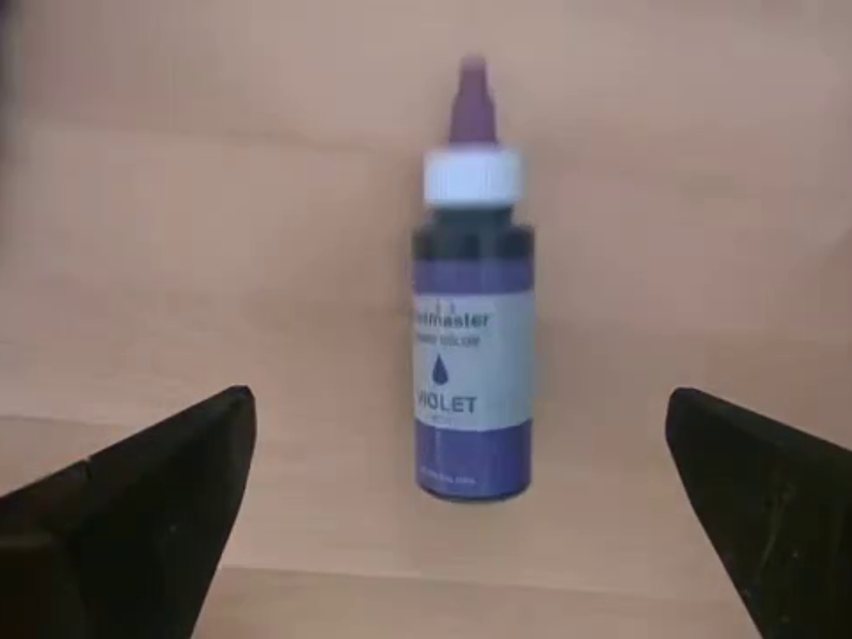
depth of the violet food coloring bottle at pixel x=474, y=249:
147mm
finger alignment to the white cap at pixel x=474, y=171:
right: 4mm, up: 39mm
vertical error from the tool axis to the violet food coloring bottle at pixel x=474, y=249, wrist view:
up: 20mm
left/right shift for the violet food coloring bottle at pixel x=474, y=249:
right: 4mm
remaining stroke from the gripper tips to the white cap at pixel x=474, y=171:
54mm
